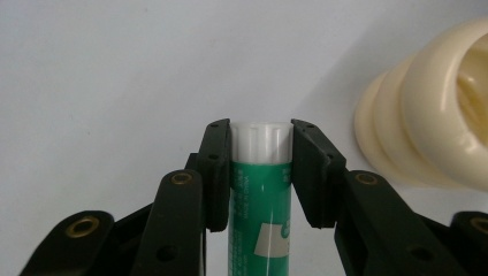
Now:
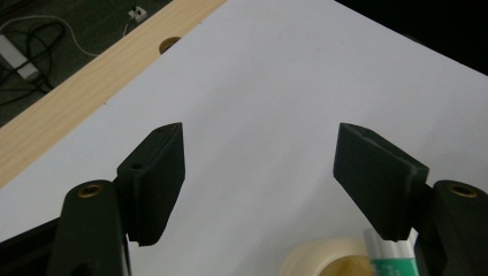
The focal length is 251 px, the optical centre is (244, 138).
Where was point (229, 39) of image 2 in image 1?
out of view
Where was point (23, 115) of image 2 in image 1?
out of view
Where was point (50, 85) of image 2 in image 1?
out of view
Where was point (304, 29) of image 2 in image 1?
out of view
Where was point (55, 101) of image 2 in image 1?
out of view
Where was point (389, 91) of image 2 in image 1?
out of view
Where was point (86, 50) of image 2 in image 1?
out of view
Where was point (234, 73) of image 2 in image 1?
out of view
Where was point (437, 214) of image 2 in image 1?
on the gripper
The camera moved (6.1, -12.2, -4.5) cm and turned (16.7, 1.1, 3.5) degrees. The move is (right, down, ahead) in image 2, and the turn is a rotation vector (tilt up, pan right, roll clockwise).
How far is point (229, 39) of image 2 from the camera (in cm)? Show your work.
In image 1: out of view, so can't triangulate
Depth by eye ≈ 40.4 cm
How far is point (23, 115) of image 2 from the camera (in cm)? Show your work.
In image 1: out of view, so can't triangulate
Depth by eye ≈ 36.6 cm
